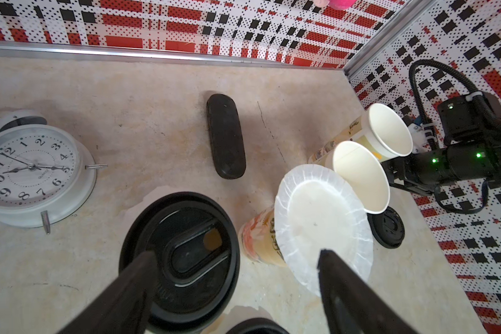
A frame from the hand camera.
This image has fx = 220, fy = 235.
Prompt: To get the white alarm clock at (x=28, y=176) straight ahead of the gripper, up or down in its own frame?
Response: Down.

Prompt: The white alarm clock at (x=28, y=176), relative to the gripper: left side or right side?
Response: Left.

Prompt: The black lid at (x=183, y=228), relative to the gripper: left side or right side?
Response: Left.

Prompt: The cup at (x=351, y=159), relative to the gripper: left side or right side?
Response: Right.

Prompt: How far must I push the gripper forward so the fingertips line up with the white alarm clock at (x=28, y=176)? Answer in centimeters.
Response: 14.4 cm.

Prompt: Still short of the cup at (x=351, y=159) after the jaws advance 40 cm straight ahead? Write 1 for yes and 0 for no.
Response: 0

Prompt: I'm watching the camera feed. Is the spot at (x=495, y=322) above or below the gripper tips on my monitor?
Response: Below.

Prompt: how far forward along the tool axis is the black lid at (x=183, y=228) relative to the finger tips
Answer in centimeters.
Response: 5.0 cm.

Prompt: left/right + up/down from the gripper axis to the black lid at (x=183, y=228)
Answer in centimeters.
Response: 3.9 cm to the left; 3.6 cm down.

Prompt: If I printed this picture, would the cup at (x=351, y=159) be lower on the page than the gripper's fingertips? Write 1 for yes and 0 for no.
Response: 0.

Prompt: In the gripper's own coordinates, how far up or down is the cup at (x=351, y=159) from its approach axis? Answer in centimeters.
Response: 7.6 cm down.

